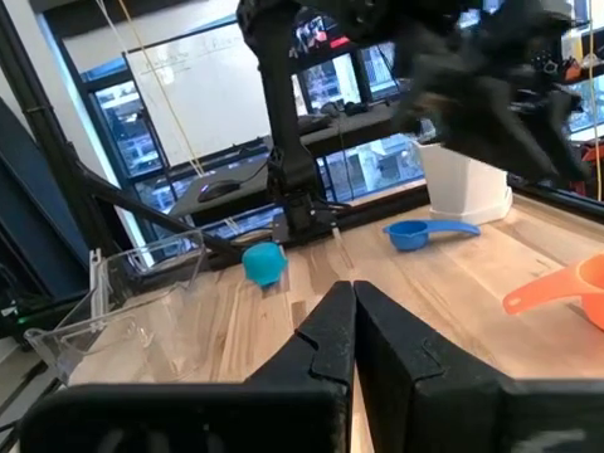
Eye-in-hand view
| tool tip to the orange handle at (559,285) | 31.1 cm |
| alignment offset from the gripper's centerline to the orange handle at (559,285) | 19.7 cm right, 11.1 cm down |
